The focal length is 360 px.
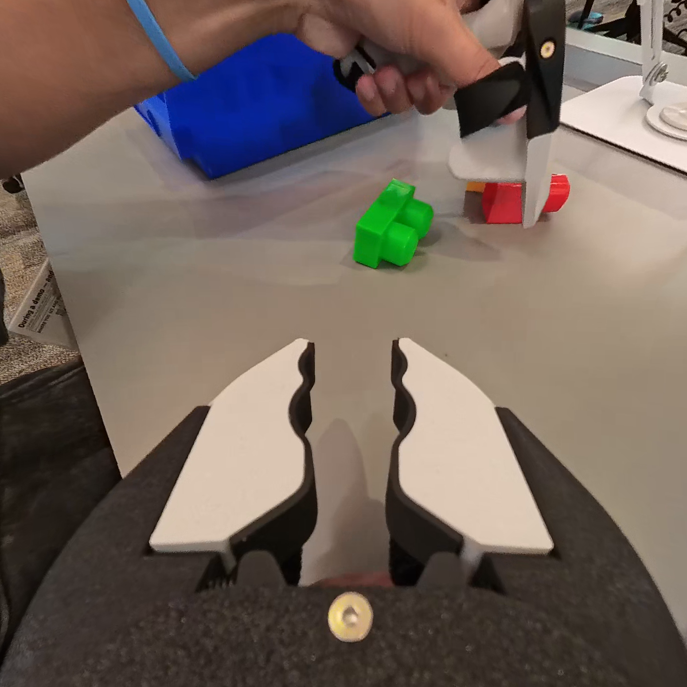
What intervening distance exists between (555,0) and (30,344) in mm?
1570

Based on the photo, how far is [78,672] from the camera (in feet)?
0.147

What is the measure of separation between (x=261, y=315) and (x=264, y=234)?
0.090m

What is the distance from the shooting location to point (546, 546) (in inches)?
2.30

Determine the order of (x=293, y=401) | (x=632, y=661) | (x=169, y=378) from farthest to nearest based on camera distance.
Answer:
1. (x=169, y=378)
2. (x=293, y=401)
3. (x=632, y=661)

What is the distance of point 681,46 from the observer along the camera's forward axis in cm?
225.4

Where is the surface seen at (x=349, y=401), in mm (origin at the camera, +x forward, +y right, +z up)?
(202, 4, -34)

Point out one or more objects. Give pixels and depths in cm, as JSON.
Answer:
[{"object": "bench", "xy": [574, 335], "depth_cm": 21.9}]

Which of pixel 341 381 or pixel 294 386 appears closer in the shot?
pixel 294 386

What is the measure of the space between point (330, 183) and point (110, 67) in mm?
173

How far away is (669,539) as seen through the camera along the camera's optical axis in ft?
0.481

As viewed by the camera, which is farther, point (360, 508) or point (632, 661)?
point (360, 508)

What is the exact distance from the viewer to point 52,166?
39.9cm

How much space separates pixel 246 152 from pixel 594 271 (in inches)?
12.54

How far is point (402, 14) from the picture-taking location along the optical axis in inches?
7.66

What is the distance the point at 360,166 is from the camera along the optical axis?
1.182 feet

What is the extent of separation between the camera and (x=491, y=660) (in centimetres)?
4.2

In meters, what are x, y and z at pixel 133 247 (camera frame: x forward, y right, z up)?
(0.304, -0.170, 0.077)
